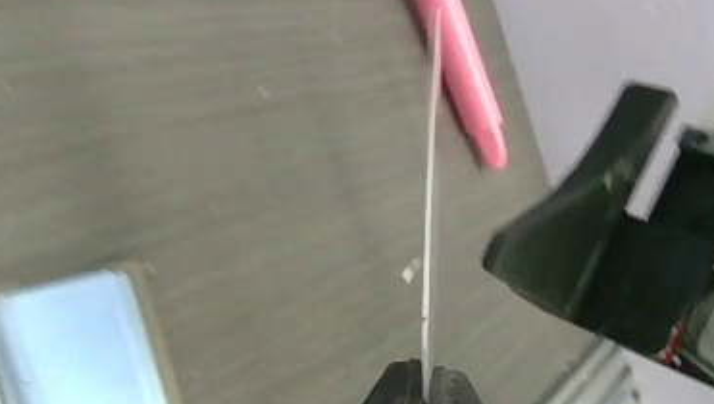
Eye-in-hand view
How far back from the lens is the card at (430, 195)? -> Roughly 61.8cm.
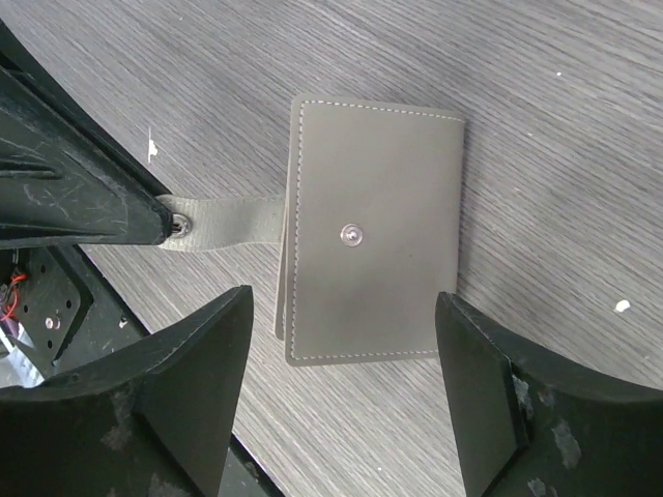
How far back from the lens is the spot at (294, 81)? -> Roughly 24.1cm.
